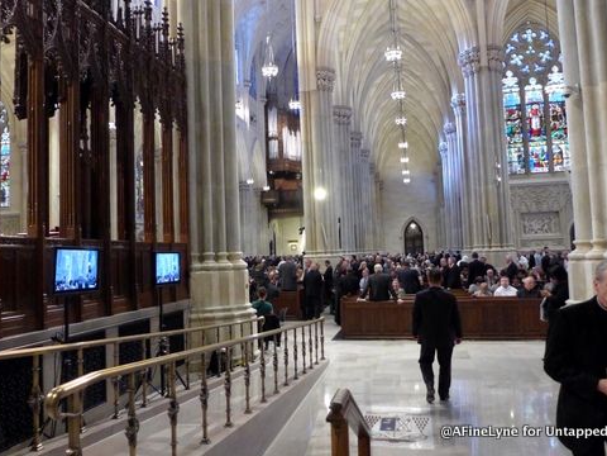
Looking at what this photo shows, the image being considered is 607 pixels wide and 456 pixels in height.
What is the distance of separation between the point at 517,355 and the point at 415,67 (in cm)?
3541

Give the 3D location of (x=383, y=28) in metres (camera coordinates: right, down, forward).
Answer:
(4.94, -12.33, 36.25)

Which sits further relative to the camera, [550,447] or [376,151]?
[376,151]

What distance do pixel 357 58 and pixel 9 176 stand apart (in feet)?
67.5

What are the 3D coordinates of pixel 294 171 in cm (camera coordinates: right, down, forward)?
(-64, -371, 3826)

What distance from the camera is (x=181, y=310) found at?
9304mm

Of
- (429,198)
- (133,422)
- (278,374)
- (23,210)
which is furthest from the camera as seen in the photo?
(429,198)

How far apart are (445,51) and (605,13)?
26312 millimetres

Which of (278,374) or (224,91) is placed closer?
(278,374)

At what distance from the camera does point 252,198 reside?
35.9 metres

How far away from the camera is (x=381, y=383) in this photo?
28.0 ft

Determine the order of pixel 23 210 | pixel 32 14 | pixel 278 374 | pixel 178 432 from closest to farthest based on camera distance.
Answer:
pixel 178 432 < pixel 32 14 < pixel 278 374 < pixel 23 210

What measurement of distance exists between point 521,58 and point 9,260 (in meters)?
34.2

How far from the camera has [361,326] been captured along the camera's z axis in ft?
44.2

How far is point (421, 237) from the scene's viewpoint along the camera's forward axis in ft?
178

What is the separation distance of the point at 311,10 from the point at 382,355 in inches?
714

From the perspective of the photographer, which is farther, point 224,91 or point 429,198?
point 429,198

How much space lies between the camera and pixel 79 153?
700 cm

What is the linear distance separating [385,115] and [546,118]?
21550 millimetres

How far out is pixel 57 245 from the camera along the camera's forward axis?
21.1 ft

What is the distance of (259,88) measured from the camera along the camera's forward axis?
3615 cm

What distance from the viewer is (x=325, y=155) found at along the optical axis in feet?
78.6

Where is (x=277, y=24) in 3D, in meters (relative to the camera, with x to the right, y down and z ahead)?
(-1.58, -12.24, 34.91)
